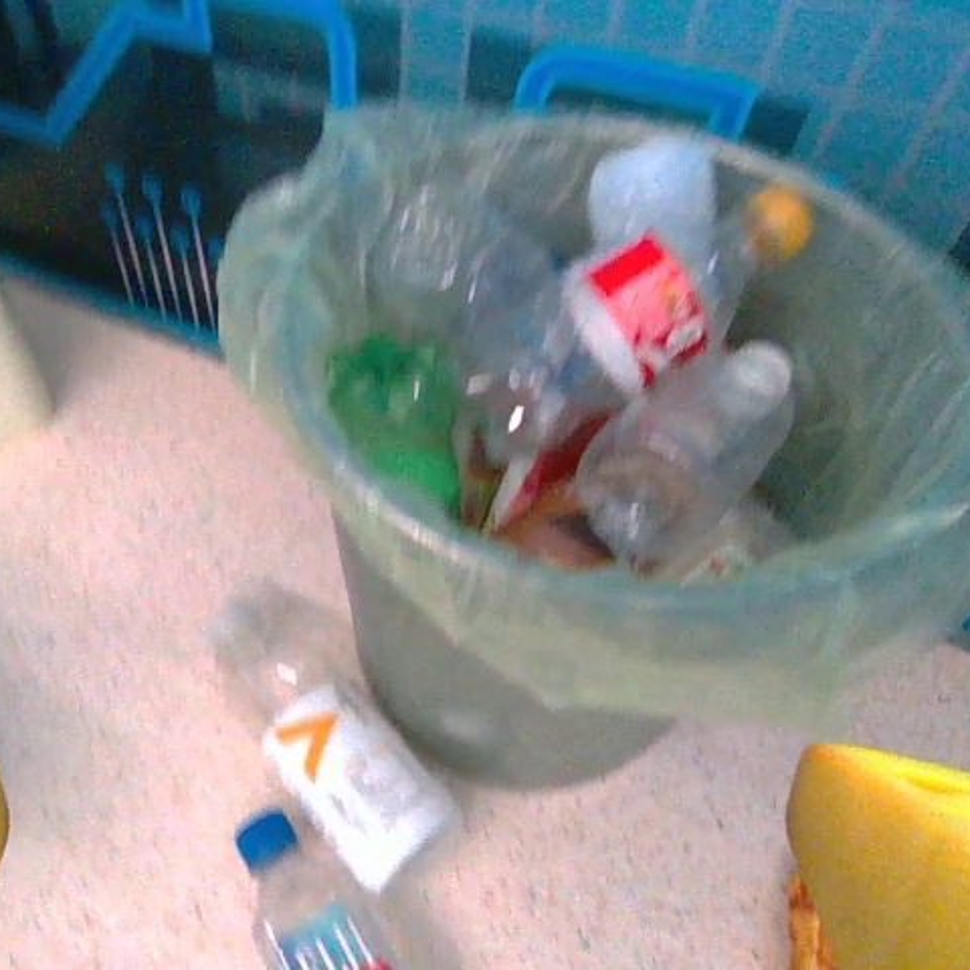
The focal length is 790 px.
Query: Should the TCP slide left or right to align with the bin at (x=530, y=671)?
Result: right
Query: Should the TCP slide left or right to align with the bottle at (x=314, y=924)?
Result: left
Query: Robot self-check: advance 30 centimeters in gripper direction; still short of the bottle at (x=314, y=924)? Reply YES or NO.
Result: NO
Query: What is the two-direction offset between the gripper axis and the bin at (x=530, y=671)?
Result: right: 4.6 centimeters, then down: 9.4 centimeters
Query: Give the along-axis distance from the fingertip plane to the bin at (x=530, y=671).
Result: 13.8 centimeters
